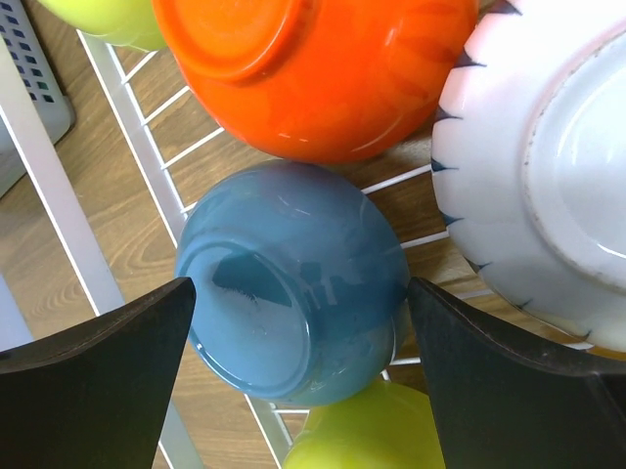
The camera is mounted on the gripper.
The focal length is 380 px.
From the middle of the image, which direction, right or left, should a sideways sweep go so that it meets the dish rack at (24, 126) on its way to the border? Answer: left
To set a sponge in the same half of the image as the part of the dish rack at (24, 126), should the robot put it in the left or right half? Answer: left
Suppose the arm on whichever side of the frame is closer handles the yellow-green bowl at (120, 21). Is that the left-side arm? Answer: yes
